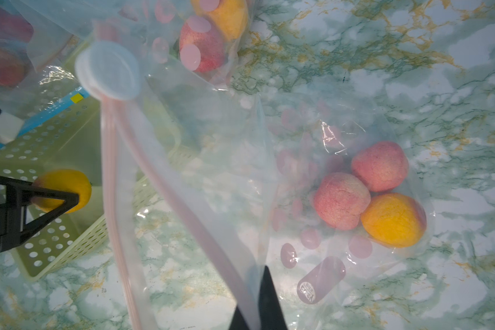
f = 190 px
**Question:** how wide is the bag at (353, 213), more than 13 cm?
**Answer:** Yes.

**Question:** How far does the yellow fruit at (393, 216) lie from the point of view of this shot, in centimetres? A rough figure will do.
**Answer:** 22 cm.

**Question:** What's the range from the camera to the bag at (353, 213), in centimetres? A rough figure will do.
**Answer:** 24 cm.

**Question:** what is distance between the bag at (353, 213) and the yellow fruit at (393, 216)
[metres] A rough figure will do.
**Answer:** 0.04 m.

